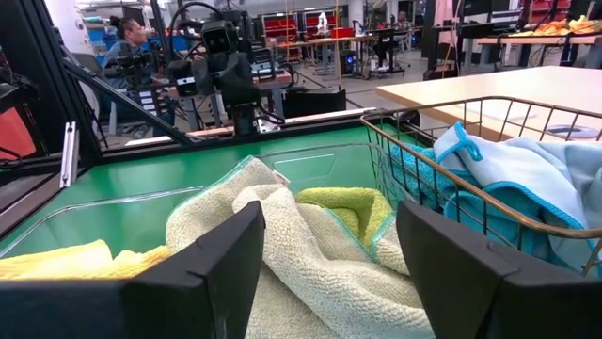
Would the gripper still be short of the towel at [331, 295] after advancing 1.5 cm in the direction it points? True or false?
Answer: true
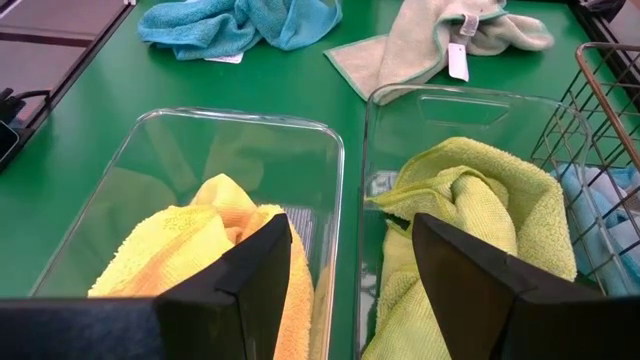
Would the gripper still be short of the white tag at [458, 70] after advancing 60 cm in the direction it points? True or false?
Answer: false
